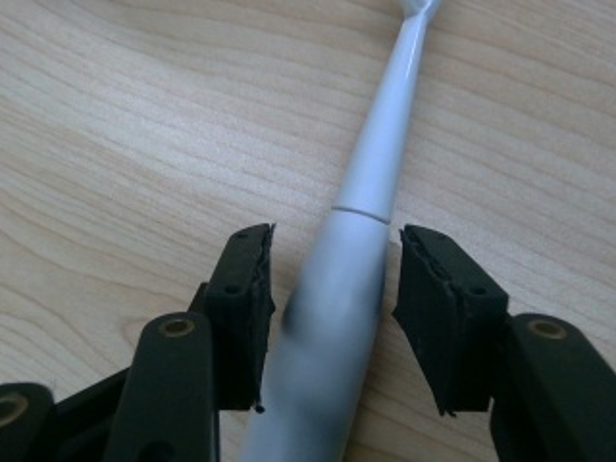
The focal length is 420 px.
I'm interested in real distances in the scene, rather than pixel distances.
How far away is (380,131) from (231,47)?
0.191 ft

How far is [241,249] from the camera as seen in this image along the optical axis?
0.277 ft

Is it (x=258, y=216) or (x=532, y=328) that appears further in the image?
(x=258, y=216)

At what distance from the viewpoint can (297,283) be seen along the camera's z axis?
9.5cm

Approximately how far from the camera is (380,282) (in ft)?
0.299

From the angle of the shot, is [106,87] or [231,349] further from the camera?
[106,87]

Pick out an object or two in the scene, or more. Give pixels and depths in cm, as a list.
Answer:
- toothbrush (374, 172): 10.0 cm

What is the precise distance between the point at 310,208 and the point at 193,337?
2.51 inches

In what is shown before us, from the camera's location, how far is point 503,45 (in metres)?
0.124

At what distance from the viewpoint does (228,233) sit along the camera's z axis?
4.78 inches

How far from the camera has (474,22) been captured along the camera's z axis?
4.91 inches

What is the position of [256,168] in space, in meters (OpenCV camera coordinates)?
(-0.015, -0.018, 0.123)

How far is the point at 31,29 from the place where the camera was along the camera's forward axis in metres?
0.131

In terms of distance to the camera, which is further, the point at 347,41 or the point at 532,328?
the point at 347,41

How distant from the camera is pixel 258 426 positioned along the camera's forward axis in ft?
0.280

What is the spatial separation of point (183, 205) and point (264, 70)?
0.047m

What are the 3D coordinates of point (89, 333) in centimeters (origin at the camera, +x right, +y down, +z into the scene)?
(-6.3, 3.0, 12.0)
